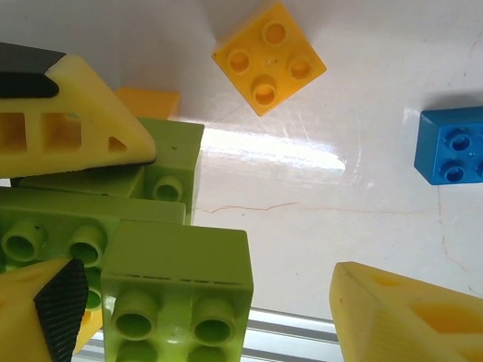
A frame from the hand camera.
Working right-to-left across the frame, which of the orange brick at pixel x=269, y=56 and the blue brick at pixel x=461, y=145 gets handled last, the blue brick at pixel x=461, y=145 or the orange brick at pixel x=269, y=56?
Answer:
the orange brick
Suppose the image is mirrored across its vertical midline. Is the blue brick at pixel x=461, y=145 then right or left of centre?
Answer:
left
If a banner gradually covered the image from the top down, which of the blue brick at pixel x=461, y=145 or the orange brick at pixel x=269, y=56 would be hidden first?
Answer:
the orange brick
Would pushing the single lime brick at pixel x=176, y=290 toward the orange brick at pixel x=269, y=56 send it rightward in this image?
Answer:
yes
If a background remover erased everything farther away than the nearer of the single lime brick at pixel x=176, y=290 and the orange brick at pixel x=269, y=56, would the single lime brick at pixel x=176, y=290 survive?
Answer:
yes
